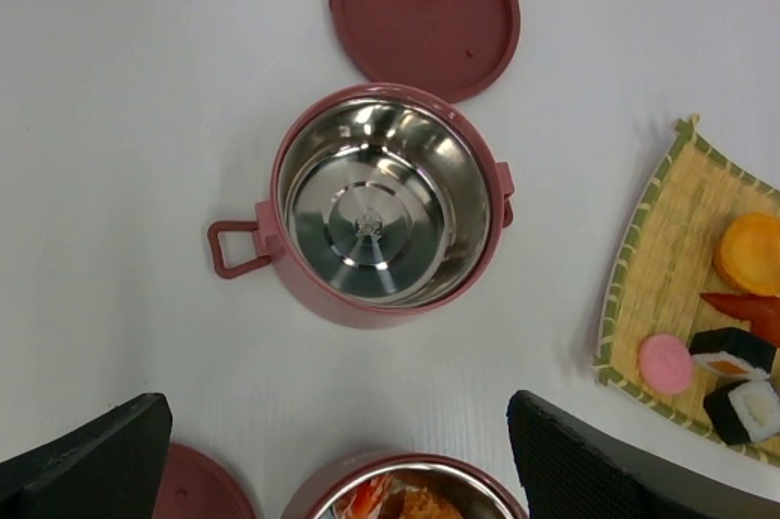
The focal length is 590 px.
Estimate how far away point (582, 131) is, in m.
0.451
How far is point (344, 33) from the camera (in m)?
0.419
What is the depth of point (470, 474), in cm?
31.4
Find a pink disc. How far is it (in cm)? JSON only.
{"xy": [663, 353], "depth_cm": 42.2}
